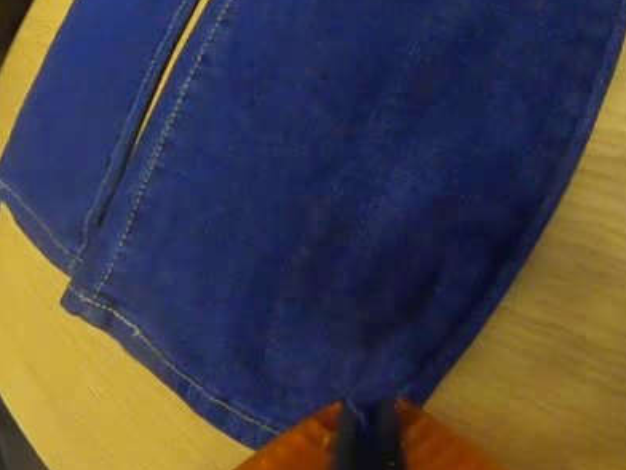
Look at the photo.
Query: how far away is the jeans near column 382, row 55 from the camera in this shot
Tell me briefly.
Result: About 161 mm.
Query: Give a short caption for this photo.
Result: Blue jeans on a wooden surface
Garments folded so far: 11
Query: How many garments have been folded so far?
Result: 11 garments
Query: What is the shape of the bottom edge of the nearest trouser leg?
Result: Slightly curved
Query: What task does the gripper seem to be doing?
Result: It seems to be handling a pair of jeans by the hem, perhaps to fold or straighten them.
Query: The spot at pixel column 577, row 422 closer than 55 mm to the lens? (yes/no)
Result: no
